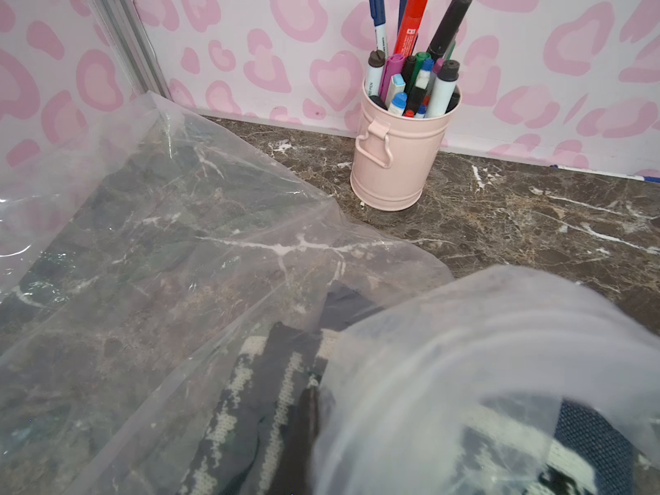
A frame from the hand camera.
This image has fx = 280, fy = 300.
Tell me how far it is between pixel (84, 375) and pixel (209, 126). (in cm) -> 33 cm
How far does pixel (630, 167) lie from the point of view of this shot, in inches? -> 16 in
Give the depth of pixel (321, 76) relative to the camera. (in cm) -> 38 cm
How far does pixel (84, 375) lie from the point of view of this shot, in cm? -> 23 cm
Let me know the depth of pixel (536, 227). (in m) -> 0.33 m
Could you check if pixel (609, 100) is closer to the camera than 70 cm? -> yes
